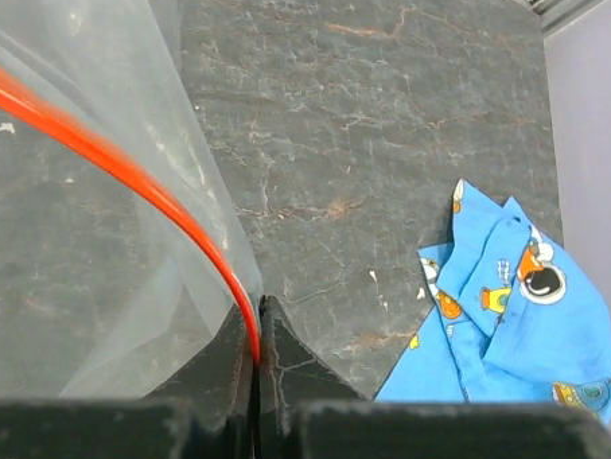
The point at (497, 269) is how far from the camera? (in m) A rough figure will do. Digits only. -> 0.44
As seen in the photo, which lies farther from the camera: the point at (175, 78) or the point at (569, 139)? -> point at (569, 139)
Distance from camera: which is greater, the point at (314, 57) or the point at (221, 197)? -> point at (314, 57)
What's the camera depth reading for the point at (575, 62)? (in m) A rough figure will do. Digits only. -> 0.64
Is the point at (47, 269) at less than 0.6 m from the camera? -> yes
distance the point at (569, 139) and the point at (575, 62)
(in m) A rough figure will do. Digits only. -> 0.10
